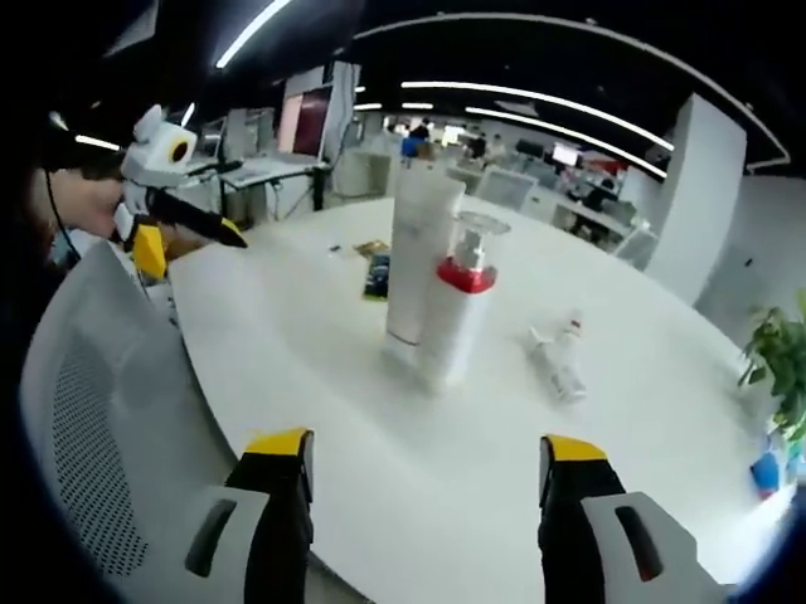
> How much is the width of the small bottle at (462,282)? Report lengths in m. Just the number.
0.048
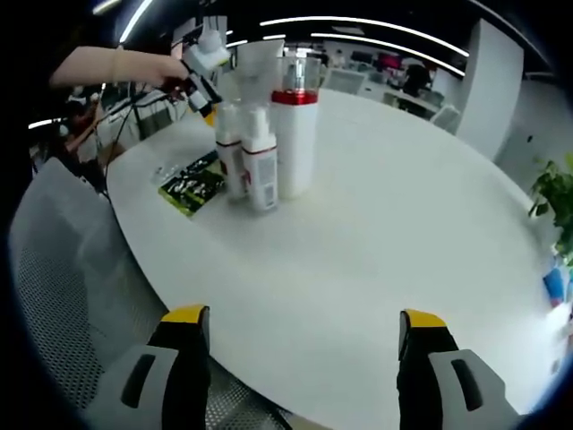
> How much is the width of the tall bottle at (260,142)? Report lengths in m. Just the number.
0.030
